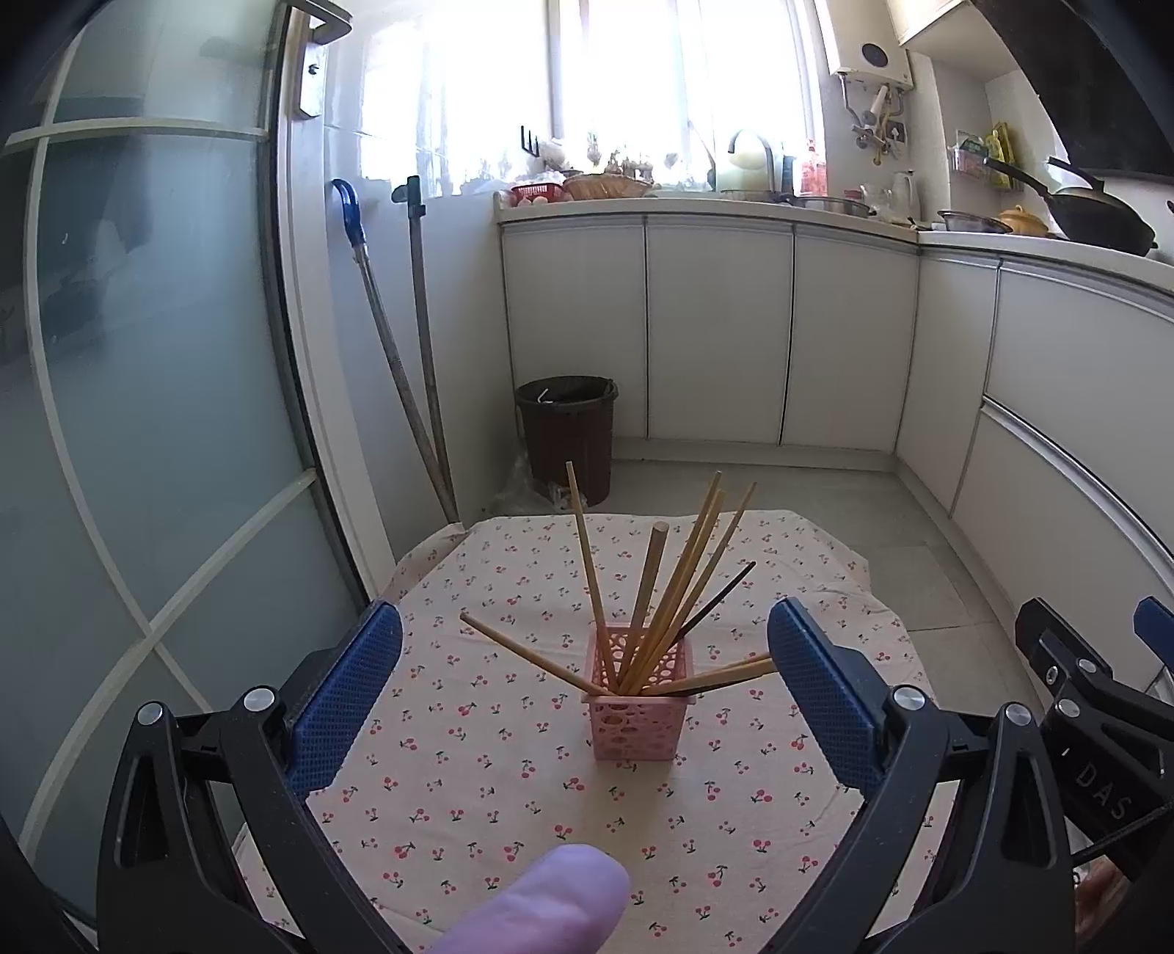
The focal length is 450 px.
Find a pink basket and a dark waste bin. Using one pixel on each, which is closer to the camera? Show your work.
Pink basket: at (629, 726), depth ≈ 29.7 cm
Dark waste bin: at (564, 412), depth ≈ 103.3 cm
Comparison: 29.7 < 103.3
Closer: pink basket
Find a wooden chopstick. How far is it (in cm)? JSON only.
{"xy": [527, 654], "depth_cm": 24.1}
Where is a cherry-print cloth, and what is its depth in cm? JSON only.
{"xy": [470, 770], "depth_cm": 31.5}
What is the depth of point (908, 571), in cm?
84.8
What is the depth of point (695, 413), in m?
1.28
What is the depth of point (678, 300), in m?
1.13
